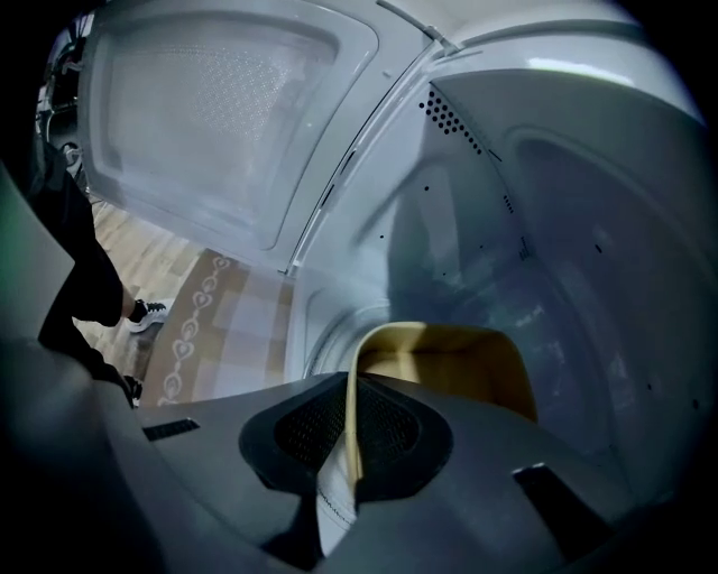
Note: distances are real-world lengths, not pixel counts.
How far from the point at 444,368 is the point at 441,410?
0.098 meters

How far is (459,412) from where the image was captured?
0.055 m

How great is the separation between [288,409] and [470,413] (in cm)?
7.5

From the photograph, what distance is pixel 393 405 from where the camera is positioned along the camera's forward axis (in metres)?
0.068

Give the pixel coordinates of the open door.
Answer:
[213, 113]

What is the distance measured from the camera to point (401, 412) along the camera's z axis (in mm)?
63

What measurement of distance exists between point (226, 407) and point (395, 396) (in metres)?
0.076

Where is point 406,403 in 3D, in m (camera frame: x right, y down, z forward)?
(0.022, 0.052, 0.066)

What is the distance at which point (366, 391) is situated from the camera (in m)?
0.089

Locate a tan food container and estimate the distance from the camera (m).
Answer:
(449, 364), 0.141 m

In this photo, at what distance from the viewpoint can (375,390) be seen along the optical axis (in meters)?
0.081

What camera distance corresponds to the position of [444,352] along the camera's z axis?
0.145 meters

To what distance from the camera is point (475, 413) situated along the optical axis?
0.053 m

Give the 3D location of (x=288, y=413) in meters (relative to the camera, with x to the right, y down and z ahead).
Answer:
(-0.027, 0.050, 0.056)

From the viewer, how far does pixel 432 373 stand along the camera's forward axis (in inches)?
5.36

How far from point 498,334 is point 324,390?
16.4 cm
